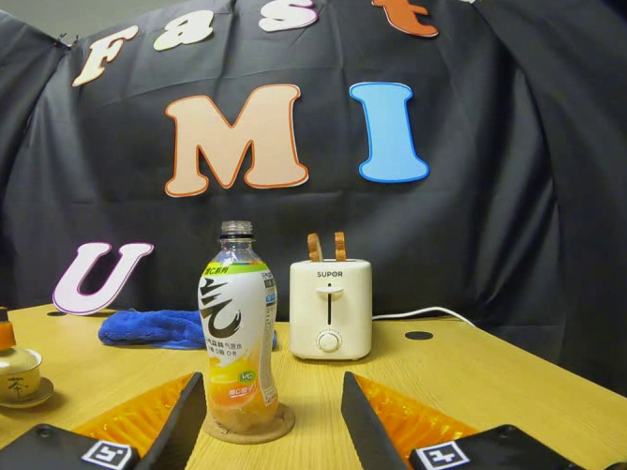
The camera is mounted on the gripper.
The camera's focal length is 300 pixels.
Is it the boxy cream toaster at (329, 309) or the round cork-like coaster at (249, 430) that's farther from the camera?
The boxy cream toaster
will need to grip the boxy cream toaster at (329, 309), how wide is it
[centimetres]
Approx. 12cm
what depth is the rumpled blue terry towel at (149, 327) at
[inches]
Approx. 18in
